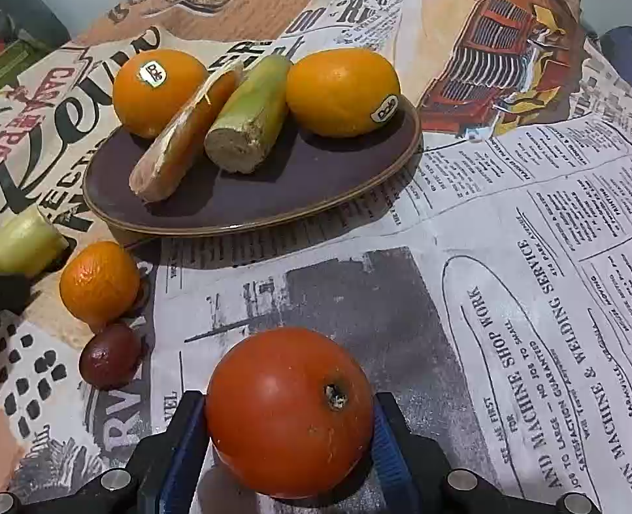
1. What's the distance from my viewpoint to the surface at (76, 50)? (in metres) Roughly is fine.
0.42
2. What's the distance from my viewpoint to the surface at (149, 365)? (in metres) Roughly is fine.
0.14
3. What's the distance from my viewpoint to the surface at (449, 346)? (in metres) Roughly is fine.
0.14
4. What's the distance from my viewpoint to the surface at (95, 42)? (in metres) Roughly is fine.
0.43
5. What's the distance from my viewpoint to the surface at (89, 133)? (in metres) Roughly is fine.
0.30
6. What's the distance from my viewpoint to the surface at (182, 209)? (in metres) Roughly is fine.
0.19
